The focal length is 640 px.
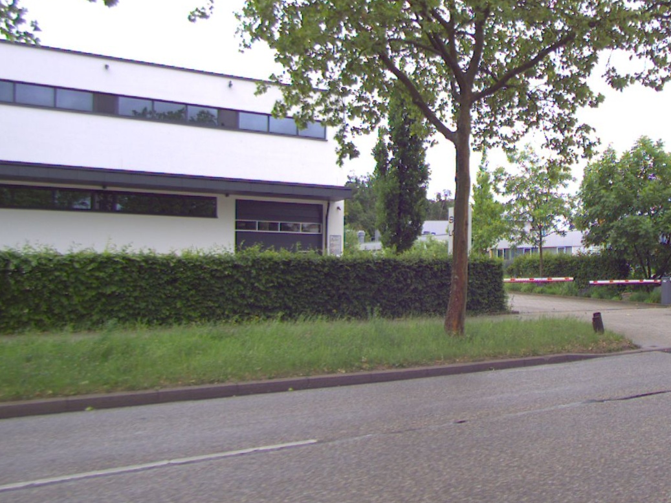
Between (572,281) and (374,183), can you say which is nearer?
(374,183)

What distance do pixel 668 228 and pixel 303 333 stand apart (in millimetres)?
17694

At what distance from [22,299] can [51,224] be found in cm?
1478

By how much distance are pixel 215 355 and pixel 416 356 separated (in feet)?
10.3

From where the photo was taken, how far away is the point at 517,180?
2886 cm

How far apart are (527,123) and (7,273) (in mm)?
11261

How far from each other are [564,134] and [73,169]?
1893 centimetres

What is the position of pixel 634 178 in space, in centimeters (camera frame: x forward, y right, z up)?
(2440, 1211, 285)

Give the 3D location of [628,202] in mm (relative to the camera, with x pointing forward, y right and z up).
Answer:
(24092, 11723, 1907)

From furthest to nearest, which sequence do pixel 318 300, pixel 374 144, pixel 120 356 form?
pixel 374 144 → pixel 318 300 → pixel 120 356

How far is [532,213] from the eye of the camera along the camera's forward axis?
27.4 m

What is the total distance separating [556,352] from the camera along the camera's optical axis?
11.3 m

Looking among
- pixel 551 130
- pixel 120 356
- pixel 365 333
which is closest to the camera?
pixel 120 356

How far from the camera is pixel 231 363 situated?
31.5 feet

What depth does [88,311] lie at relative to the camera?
46.8ft

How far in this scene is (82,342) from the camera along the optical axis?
35.0 ft

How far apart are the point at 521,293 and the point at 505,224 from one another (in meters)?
5.93

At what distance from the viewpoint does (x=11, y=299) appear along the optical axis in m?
13.7

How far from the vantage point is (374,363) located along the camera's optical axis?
10103 millimetres

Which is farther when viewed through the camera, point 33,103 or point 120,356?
point 33,103

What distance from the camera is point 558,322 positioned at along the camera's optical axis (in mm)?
13616

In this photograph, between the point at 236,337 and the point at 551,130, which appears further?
the point at 551,130

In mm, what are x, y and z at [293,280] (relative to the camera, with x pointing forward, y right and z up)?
(15963, -985, -678)
